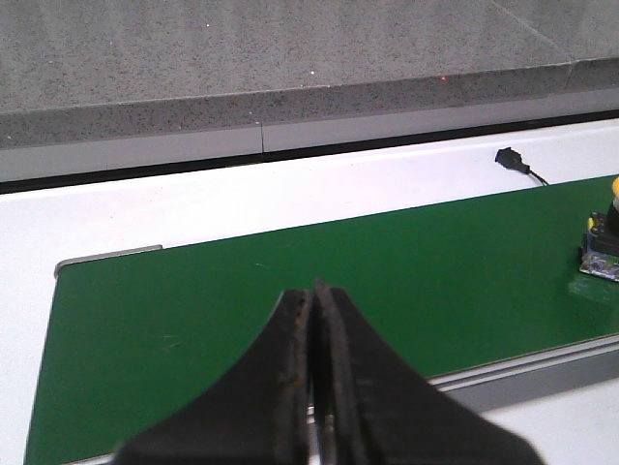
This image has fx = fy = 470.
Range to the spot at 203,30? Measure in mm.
621 millimeters, roughly.
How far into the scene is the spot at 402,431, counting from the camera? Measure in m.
It's about 0.059 meters away.
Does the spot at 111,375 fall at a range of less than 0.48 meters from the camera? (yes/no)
yes
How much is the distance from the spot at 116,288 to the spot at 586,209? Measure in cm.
Close to 38.7 centimeters.
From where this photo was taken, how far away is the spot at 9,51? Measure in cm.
I'd say 56.2 centimeters.
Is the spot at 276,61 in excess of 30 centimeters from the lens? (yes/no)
yes
